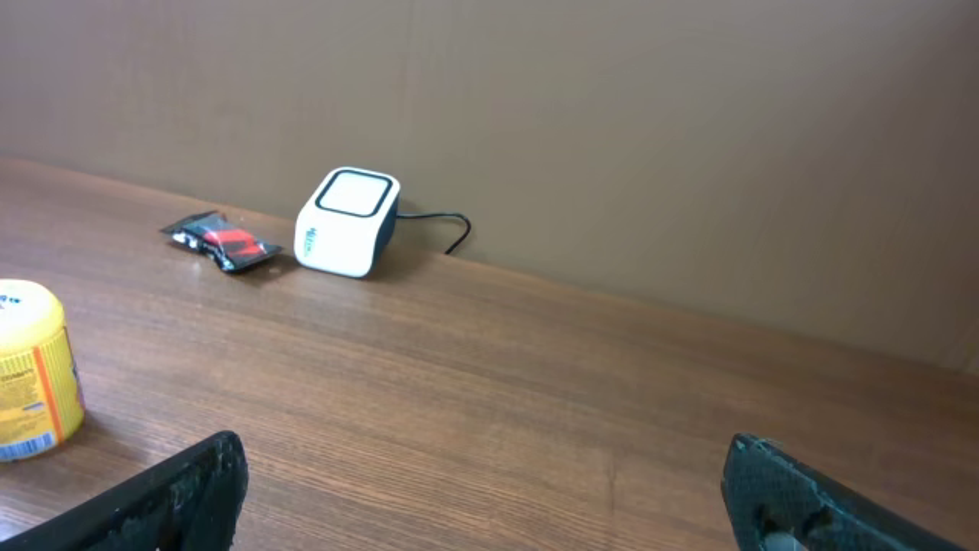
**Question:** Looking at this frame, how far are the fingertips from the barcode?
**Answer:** The straight-line distance between the gripper tips and the barcode is 321mm.

